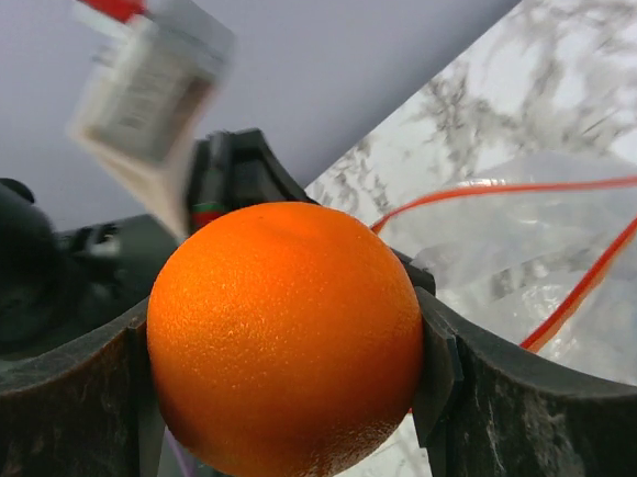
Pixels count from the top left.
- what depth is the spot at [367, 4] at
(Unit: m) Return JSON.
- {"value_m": 0.521}
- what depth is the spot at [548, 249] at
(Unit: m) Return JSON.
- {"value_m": 0.371}
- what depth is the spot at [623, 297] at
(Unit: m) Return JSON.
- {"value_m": 0.317}
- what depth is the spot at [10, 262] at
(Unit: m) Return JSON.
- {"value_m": 0.146}
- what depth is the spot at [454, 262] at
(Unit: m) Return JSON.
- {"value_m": 0.432}
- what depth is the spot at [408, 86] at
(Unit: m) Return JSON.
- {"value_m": 0.608}
